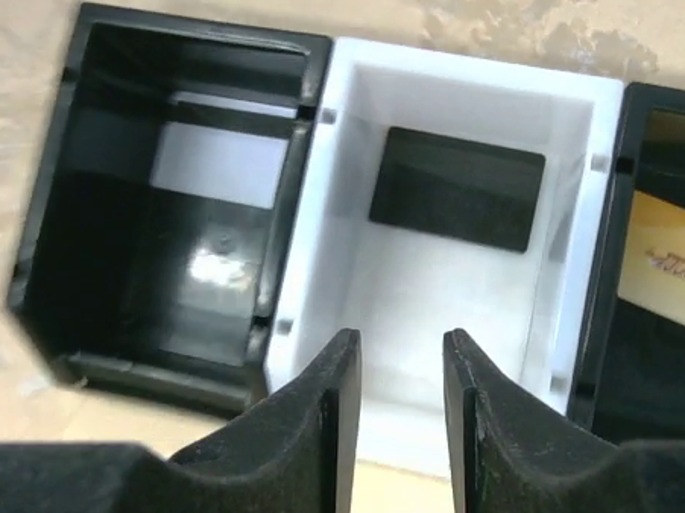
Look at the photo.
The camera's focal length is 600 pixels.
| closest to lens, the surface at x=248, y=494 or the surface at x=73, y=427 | surface at x=248, y=494 |
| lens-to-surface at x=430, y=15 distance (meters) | 0.33 |
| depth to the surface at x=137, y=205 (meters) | 0.34 |
